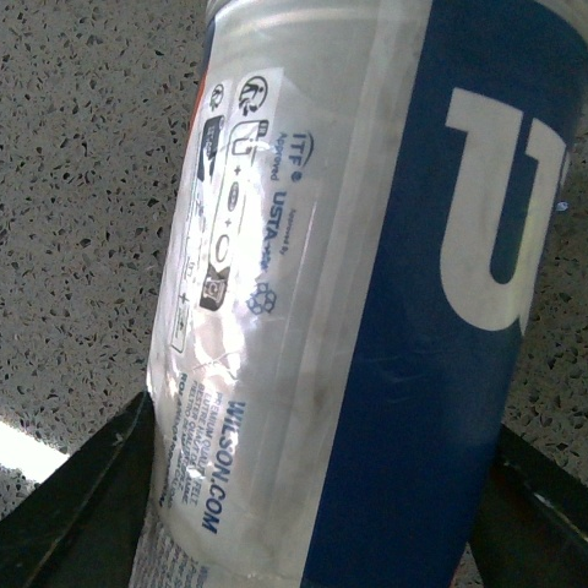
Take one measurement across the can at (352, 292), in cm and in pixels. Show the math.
True span ≈ 5.9 cm
Opposite edges: (167, 261), (527, 322)
Span in pixels = √((527 - 167)² + (322 - 261)²) = 365 px
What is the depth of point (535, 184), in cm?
6.8
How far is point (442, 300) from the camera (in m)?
0.07
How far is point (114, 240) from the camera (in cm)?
15.1
